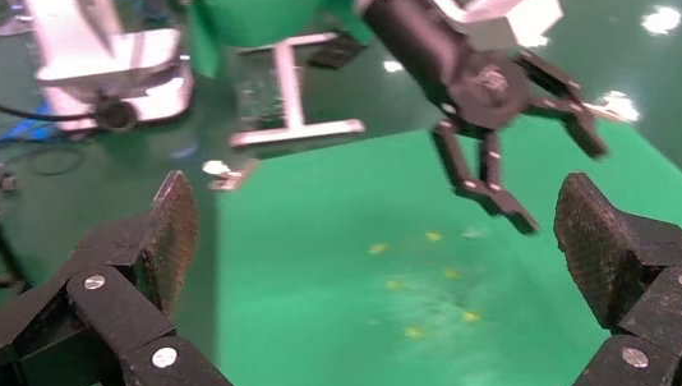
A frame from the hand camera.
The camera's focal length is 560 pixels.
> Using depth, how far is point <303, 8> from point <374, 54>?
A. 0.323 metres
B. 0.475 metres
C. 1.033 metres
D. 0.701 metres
C
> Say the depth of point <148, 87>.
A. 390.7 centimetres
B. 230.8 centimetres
B
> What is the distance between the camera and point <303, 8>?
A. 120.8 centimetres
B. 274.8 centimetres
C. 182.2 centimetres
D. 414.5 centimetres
C
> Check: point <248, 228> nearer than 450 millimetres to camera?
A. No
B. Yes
A
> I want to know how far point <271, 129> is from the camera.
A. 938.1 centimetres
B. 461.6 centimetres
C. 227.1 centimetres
C
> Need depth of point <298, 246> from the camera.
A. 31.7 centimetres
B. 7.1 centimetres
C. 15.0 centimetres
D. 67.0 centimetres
D
